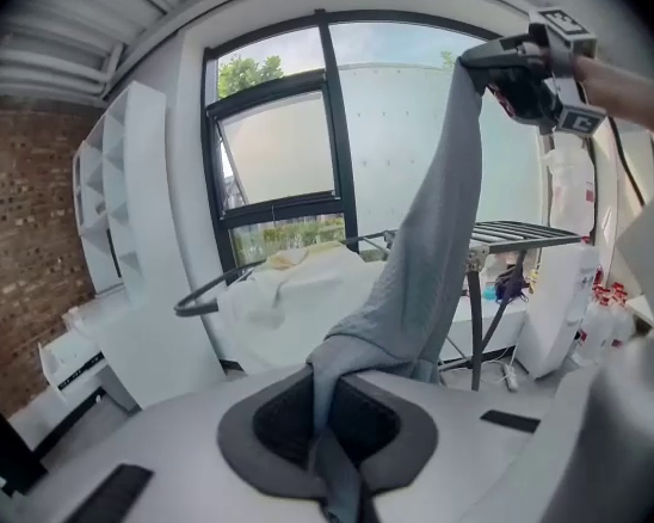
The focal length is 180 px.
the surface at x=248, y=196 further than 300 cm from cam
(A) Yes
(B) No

B

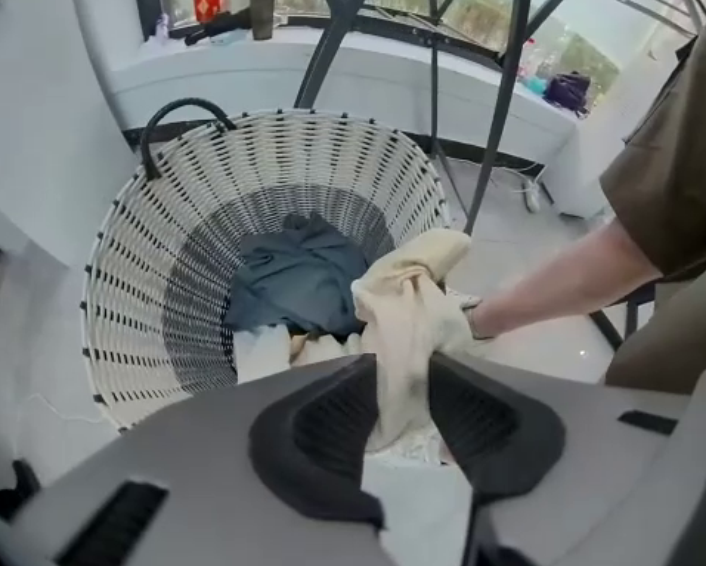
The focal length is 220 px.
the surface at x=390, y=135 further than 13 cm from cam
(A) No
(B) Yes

B

